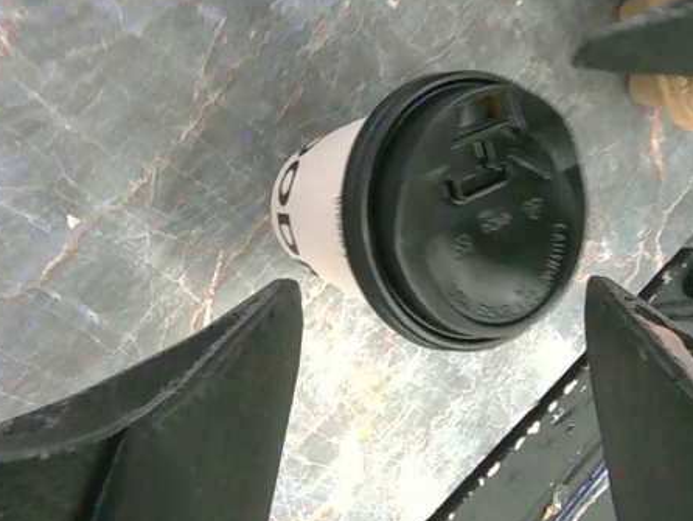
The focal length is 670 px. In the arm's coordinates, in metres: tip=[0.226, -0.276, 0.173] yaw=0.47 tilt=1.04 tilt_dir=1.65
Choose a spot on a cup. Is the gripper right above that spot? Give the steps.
Cup: pixel (426, 204)
Where the gripper would land: (237, 266)
Error right in the image ≈ 0.020 m
Error up in the image ≈ 0.021 m
Image right, in the arm's axes = (cos(yaw), sin(yaw)) = (cos(0.47), sin(0.47)) = (0.892, 0.453)
Image up, in the arm's axes = (-sin(yaw), cos(yaw)) = (-0.453, 0.892)
Move = error right * image right + error up * image up = 0.020 * (0.892, 0.453) + 0.021 * (-0.453, 0.892) = (0.008, 0.028) m
Goal = tip + move = (0.226, -0.276) + (0.008, 0.028) = (0.234, -0.248) m
Distance to move = sqrt(0.008^2 + 0.028^2) = 0.029 m
Lined up (within 0.02 m)? 0.029 >= 0.02, so no
